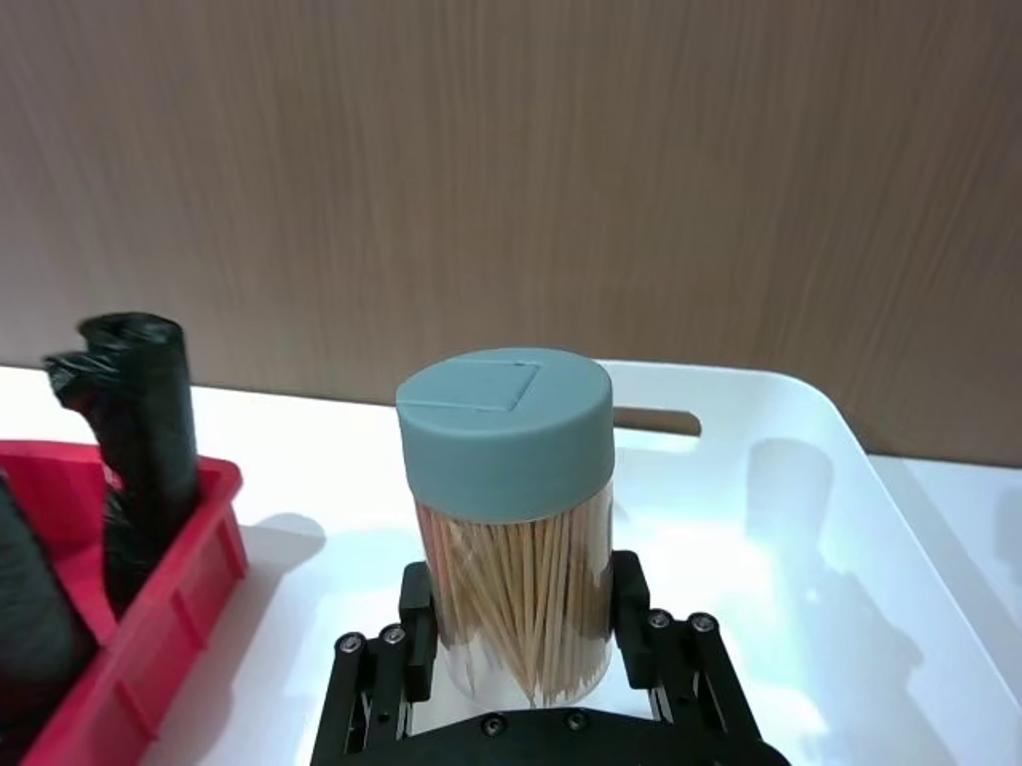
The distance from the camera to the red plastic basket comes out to 0.261 m.
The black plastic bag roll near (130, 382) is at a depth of 0.273 m.
